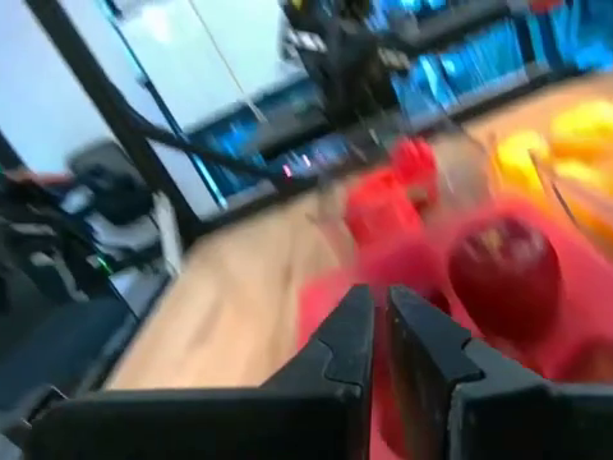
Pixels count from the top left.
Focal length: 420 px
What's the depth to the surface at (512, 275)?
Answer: approximately 0.23 metres
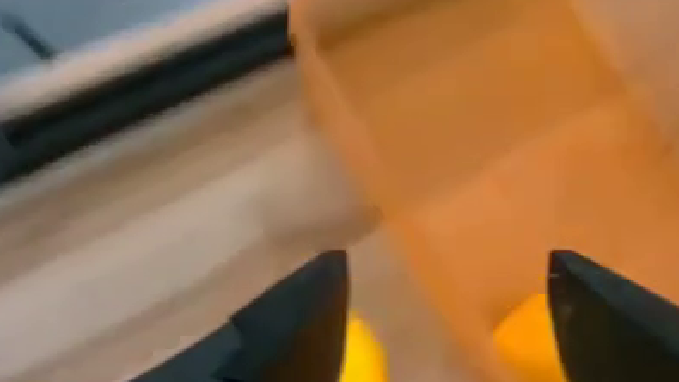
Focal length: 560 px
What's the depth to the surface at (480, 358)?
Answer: approximately 0.25 metres
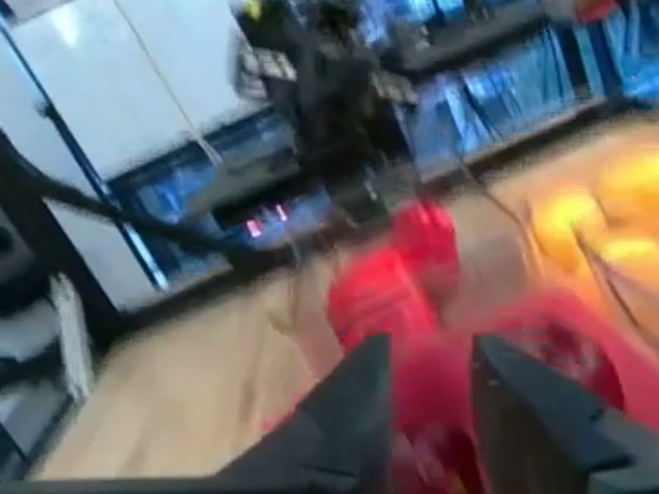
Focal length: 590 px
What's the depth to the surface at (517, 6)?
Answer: approximately 1.11 metres
